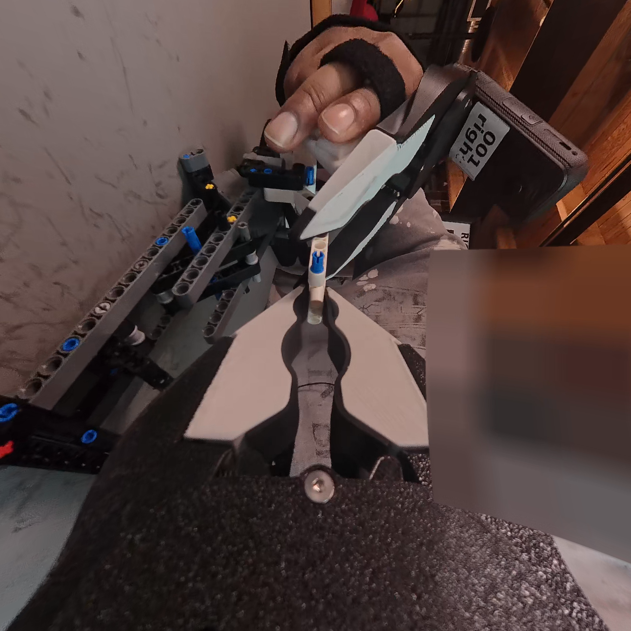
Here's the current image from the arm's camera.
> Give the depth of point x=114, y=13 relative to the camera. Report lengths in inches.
4.3 inches
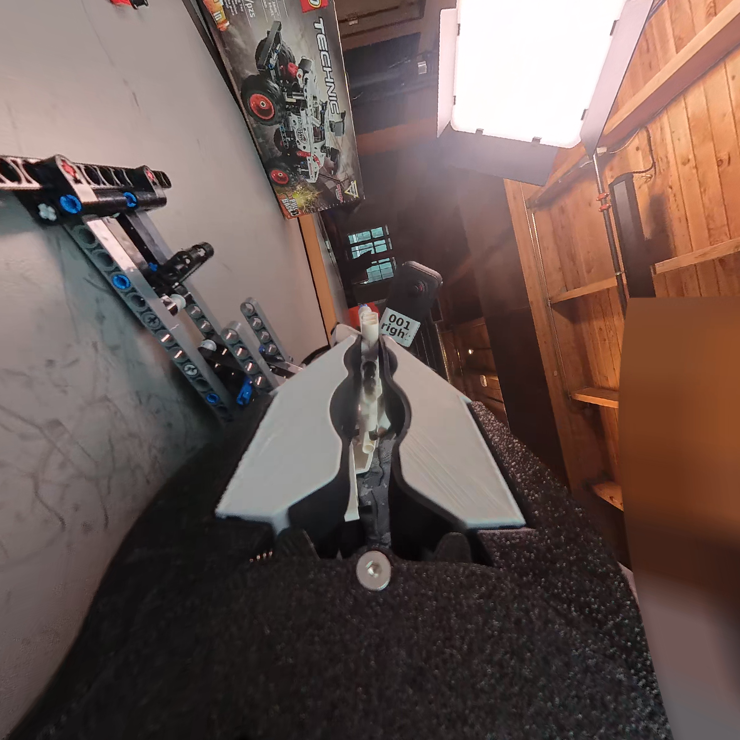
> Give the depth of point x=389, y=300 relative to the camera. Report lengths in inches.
12.4 inches
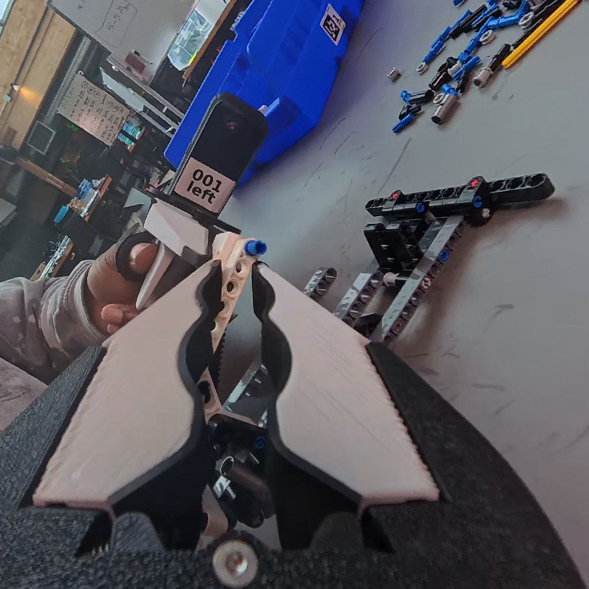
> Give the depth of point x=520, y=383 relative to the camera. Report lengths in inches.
5.9 inches
